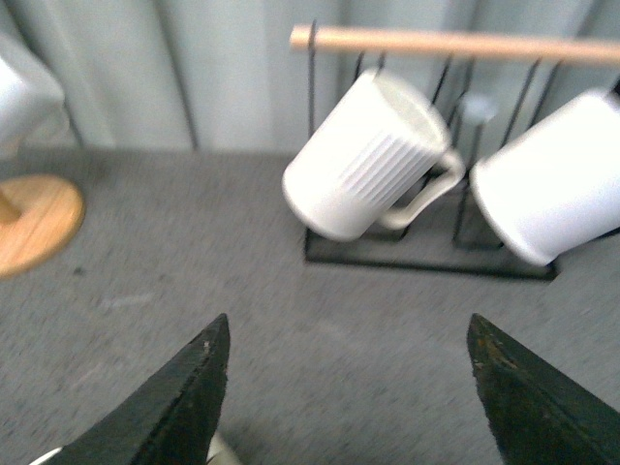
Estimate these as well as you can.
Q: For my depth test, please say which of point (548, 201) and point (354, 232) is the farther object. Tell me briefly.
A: Farther: point (354, 232)
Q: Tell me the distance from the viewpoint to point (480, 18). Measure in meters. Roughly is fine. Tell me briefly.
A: Approximately 0.36m.
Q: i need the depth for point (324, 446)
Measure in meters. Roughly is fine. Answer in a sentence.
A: It's about 0.25m away.
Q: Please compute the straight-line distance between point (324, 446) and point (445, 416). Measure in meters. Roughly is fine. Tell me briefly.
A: Around 0.09m.
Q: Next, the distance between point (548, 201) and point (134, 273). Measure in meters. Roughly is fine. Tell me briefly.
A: Straight line: 0.33m.
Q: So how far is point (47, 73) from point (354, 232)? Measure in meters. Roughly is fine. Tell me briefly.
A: approx 0.30m
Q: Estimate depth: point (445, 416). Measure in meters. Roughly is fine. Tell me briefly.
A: Roughly 0.27m from the viewpoint.
